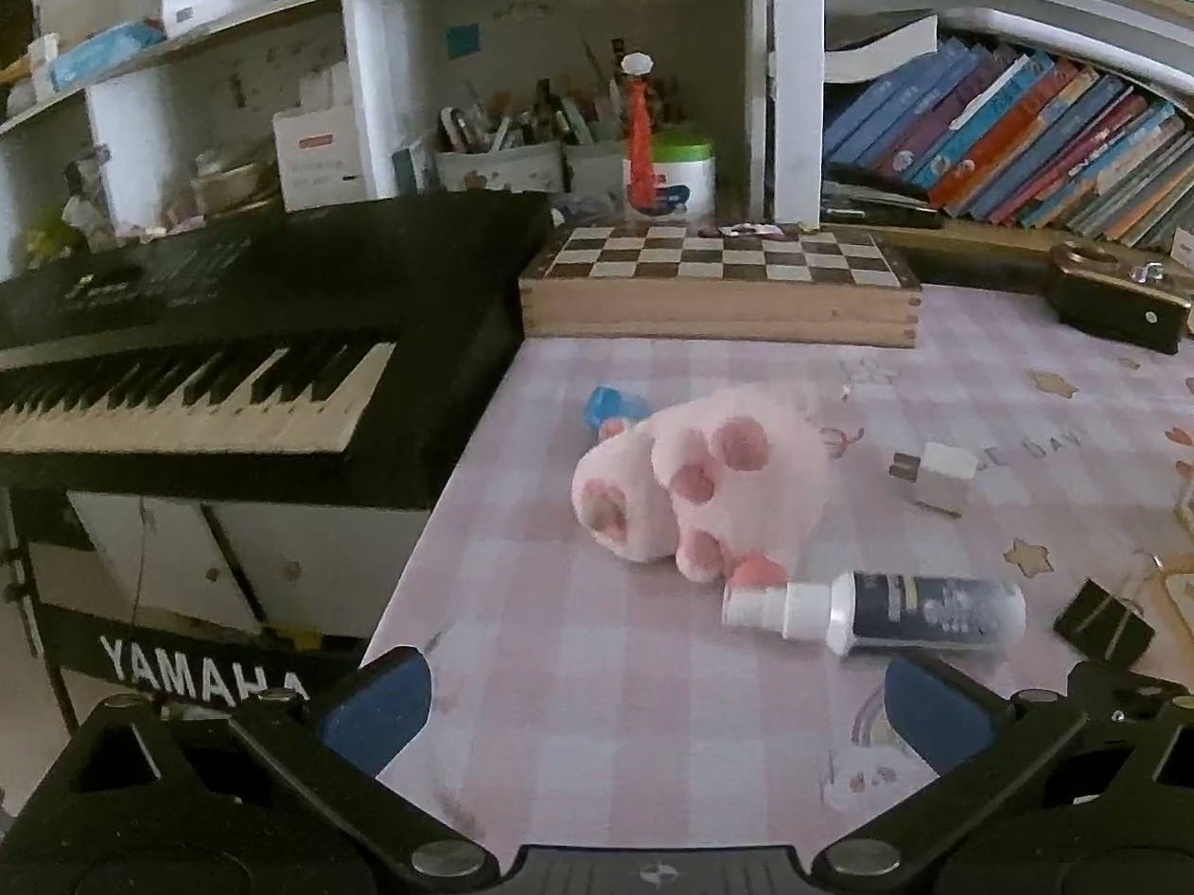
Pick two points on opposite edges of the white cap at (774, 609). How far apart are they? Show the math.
Physical span ≈ 4.1 cm
Opposite edges: (722, 607), (830, 613)
Apparent span = sqrt((830 - 722)^2 + (613 - 607)^2) = 108 px
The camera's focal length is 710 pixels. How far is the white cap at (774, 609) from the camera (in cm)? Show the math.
Depth = focal length * physical span / apparent span = 710 * 4.1 / 108 = 27.0 cm
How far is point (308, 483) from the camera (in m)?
0.390
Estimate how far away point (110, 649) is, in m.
0.757
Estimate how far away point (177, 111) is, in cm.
72.2
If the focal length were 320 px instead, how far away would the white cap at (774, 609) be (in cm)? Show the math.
Depth = focal length * physical span / apparent span = 320 * 4.1 / 108 = 12.1 cm
